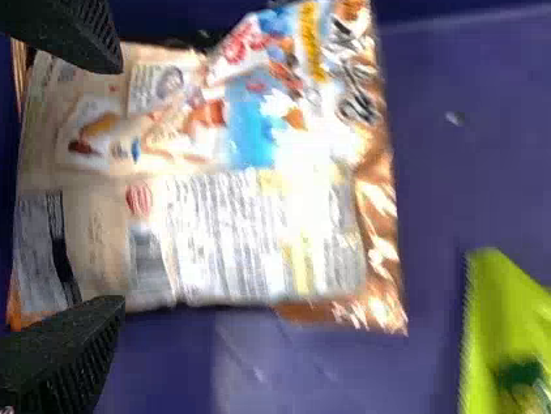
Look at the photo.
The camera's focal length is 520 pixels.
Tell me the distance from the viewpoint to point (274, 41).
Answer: 237 millimetres
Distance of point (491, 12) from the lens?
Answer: 263 millimetres
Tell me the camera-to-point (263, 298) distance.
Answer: 231 millimetres
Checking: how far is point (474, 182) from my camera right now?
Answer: 253 millimetres
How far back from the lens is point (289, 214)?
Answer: 225 millimetres
